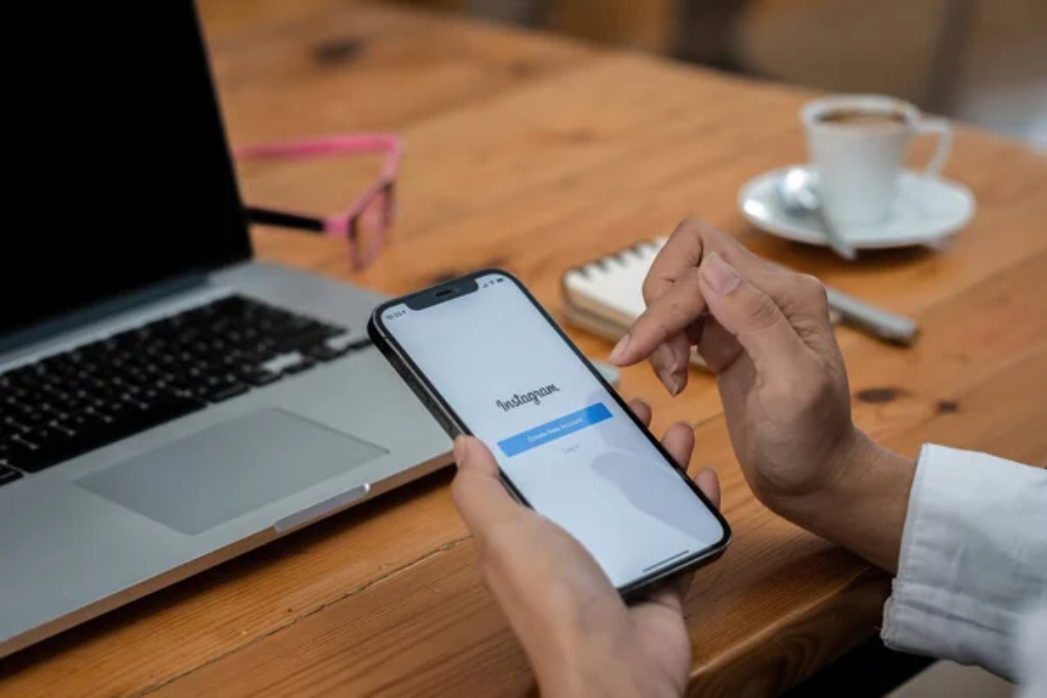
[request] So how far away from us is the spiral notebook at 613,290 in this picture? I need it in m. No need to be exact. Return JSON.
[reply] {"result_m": 0.97}
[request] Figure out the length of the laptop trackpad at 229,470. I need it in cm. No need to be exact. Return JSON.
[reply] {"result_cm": 12}
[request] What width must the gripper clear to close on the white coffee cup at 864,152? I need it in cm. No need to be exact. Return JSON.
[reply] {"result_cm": 7}
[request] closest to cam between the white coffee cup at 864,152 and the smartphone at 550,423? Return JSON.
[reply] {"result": "smartphone"}
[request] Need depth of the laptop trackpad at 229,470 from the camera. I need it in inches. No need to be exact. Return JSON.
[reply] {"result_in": 34}
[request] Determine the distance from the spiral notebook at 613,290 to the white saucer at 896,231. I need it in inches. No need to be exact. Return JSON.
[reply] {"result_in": 6}
